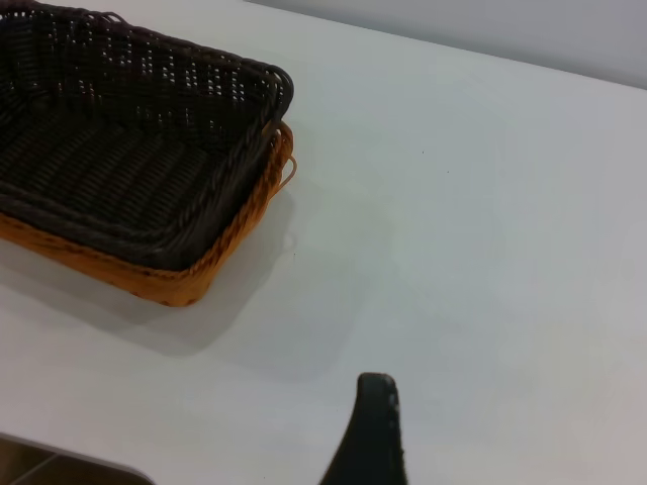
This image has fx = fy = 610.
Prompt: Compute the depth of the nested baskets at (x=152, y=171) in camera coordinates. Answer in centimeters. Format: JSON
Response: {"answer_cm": 57.2}

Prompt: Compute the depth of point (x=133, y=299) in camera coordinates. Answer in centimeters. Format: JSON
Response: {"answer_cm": 50.9}

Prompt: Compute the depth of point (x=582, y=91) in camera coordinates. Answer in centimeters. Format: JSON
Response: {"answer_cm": 69.4}

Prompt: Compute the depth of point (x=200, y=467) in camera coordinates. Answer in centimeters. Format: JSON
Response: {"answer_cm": 43.7}

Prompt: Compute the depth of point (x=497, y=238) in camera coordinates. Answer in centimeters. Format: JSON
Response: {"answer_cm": 57.0}

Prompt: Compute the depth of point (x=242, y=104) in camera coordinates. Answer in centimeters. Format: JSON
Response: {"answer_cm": 53.2}

